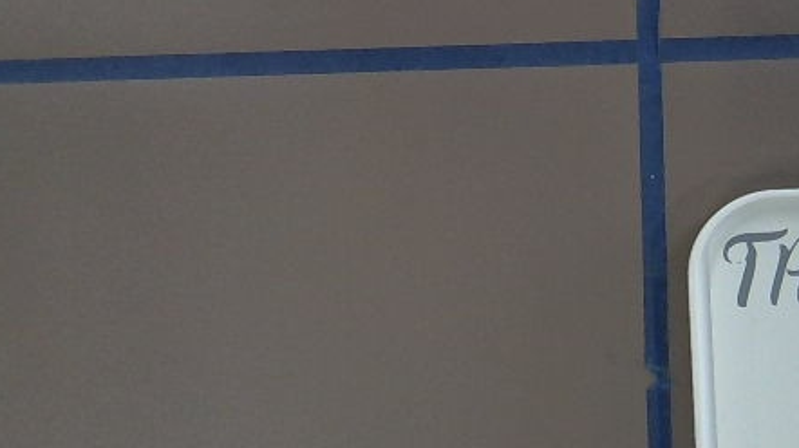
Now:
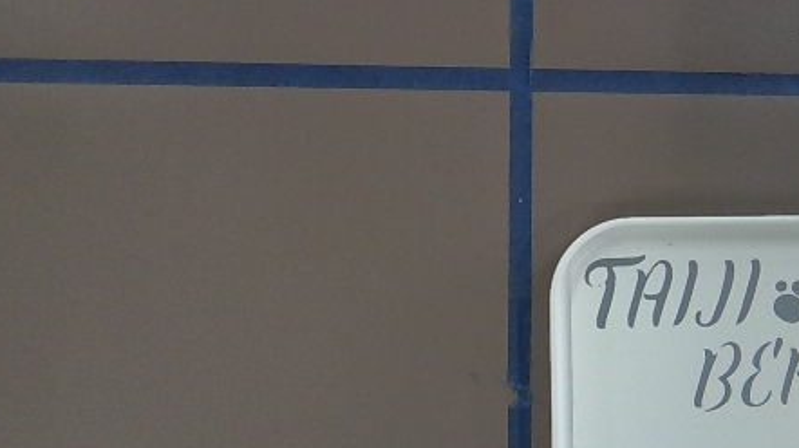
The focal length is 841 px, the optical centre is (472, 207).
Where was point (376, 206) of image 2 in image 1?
[505, 188]
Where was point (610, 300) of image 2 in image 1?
[751, 278]
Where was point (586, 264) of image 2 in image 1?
[724, 241]
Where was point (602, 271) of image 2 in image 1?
[742, 247]
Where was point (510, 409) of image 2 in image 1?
[649, 391]
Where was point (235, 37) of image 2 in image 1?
[358, 23]
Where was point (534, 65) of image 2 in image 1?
[662, 35]
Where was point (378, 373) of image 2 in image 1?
[512, 356]
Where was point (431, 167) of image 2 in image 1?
[559, 145]
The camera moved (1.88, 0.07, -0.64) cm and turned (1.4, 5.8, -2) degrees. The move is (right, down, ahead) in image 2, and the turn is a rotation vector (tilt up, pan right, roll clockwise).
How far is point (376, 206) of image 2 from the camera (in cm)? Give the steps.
In image 1: (505, 188)
Lens distortion: small
Corrected for the turn = (505, 188) rotated by (-1.4, -5.8, 2) degrees = (420, 208)
Disparity in x = 420 - 376 = 44 px
Pixels from centre = 420 - 472 = -52 px
Depth = (focal length * move right - pixels from centre * move ahead) / disparity = (841 * 1.88 - (-52) * (-0.64)) / 44 = (1581.08 - 33.28) / 44 = 1547.8 / 44 = 35.2 cm
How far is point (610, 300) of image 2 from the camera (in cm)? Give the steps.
In image 1: (751, 278)
Lens distortion: small
Corrected for the turn = (751, 278) rotated by (-1.4, -5.8, 2) degrees = (657, 305)
Disparity in x = 657 - 610 = 47 px
Pixels from centre = 657 - 472 = 185 px
Depth = (focal length * move right - pixels from centre * move ahead) / disparity = (841 * 1.88 - 185 * (-0.64)) / 47 = (1581.08 - (-118.4)) / 47 = 1699.48 / 47 = 36.2 cm
